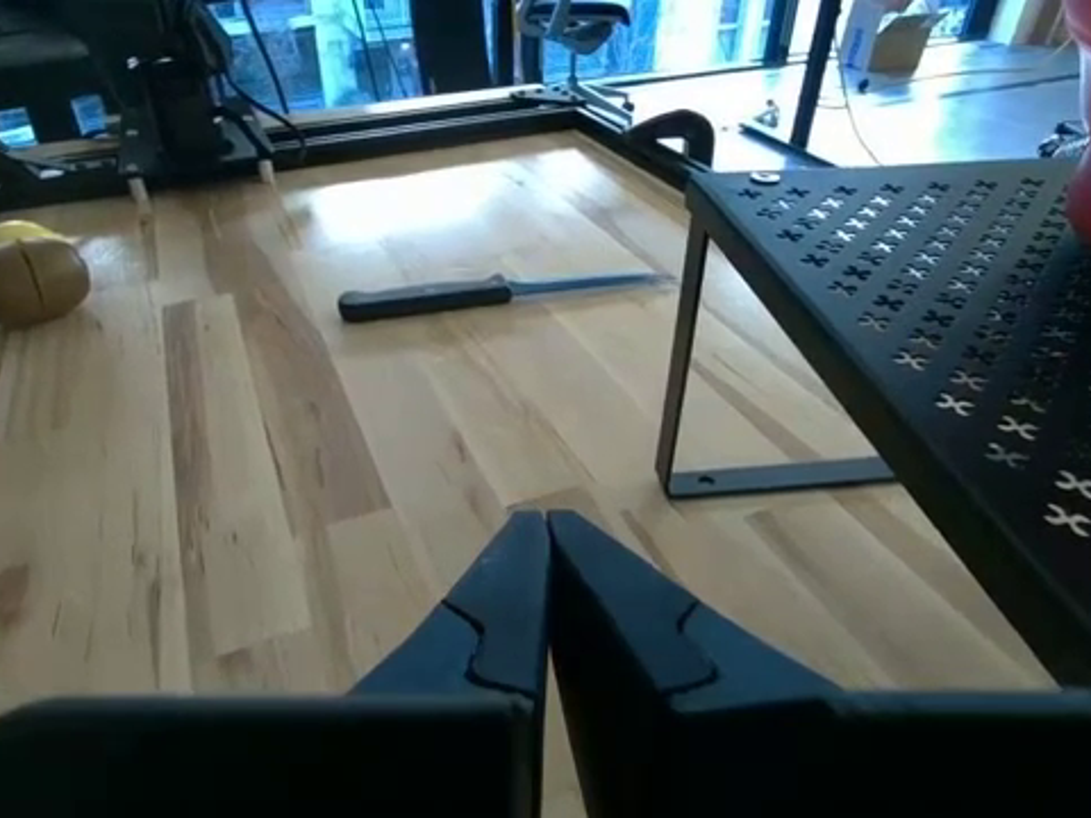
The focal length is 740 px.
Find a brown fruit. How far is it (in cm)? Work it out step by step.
Location: (28, 276)
Opposite edges: (20, 242), (34, 322)
Apparent size = √((34 − 20)² + (322 − 242)²) = 81 px
Real size ≈ 4.8 cm
Distance = focal length × real size / apparent size = 740 × 4.8 / 81 = 43.9 cm
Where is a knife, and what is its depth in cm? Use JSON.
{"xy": [367, 305], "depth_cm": 44.4}
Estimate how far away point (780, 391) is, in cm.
38.2
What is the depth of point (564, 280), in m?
0.476
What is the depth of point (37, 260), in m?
0.436
